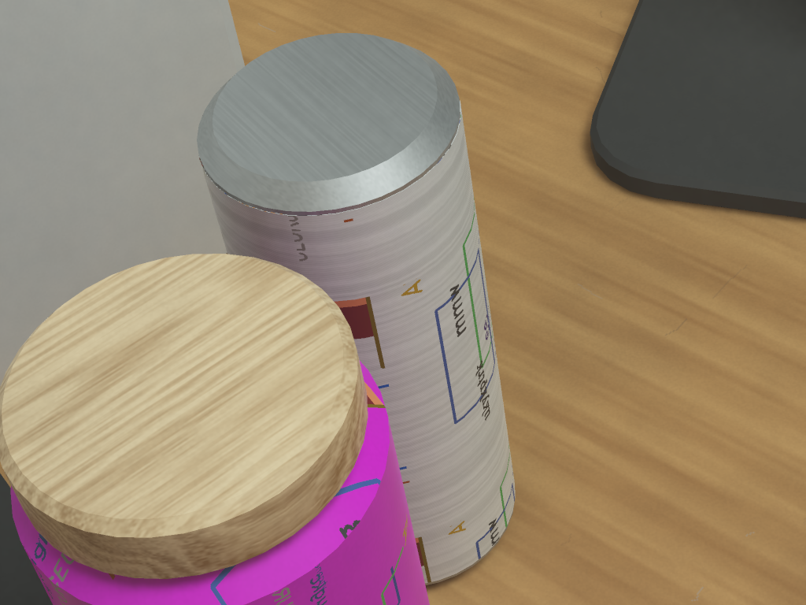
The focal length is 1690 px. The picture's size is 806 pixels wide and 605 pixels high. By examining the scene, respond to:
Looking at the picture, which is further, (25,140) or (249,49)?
(249,49)

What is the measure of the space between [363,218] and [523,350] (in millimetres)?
149

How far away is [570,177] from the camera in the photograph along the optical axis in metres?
0.51

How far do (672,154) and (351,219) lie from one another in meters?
0.20

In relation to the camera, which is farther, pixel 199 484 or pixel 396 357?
pixel 396 357

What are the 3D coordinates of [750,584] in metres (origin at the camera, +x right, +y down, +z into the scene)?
(0.082, 0.067, 0.400)

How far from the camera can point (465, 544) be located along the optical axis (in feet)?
1.32

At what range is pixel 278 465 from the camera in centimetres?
25.8

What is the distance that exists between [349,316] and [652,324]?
0.15 m

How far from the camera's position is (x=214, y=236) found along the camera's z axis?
0.49m

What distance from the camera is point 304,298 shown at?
282 mm

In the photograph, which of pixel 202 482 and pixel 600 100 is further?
pixel 600 100

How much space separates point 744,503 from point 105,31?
20.1cm

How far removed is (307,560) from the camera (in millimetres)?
269

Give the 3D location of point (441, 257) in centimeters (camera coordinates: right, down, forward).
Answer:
(0.8, -0.9, 33.8)

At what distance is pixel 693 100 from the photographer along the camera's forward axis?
507mm

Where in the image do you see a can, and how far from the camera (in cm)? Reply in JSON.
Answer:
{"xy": [387, 246], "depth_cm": 32.7}

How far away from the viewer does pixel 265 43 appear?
571mm
